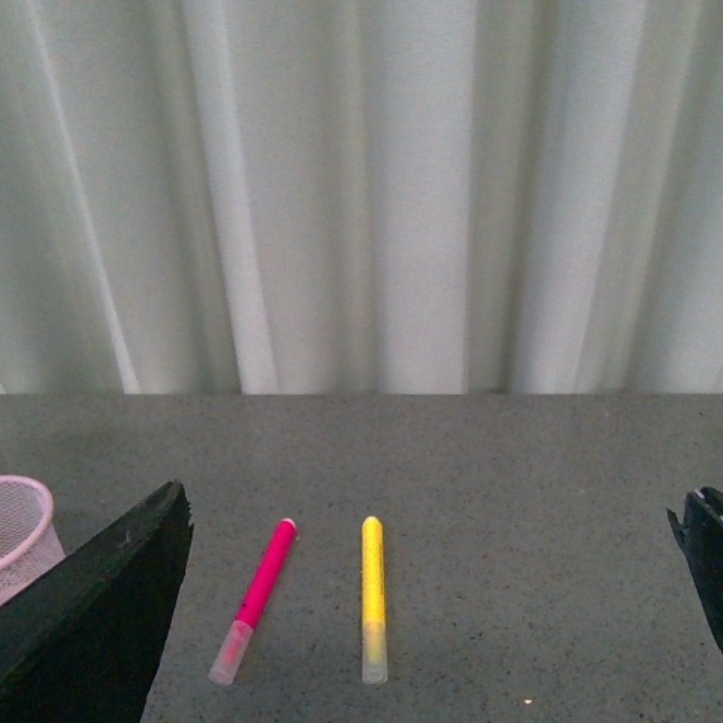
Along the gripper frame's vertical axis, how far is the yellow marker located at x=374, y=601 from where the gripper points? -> Down by 26.2 cm.
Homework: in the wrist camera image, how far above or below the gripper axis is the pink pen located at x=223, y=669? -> Down by 27.1 cm.
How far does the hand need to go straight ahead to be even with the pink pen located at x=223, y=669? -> 14.6 cm.
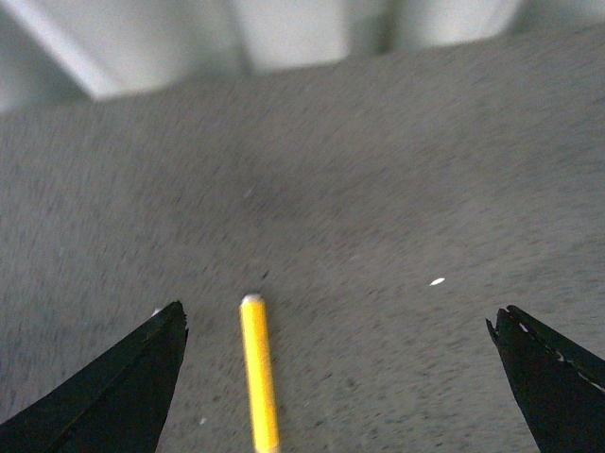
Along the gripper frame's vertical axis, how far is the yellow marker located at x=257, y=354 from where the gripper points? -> Down by 11.7 cm.
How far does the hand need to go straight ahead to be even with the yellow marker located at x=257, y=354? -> 9.1 cm.
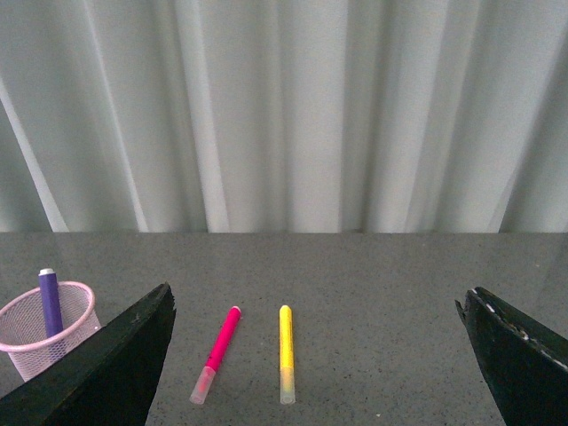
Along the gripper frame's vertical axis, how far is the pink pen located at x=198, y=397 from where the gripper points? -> Down by 27.1 cm.
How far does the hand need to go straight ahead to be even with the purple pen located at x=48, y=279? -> 18.6 cm.
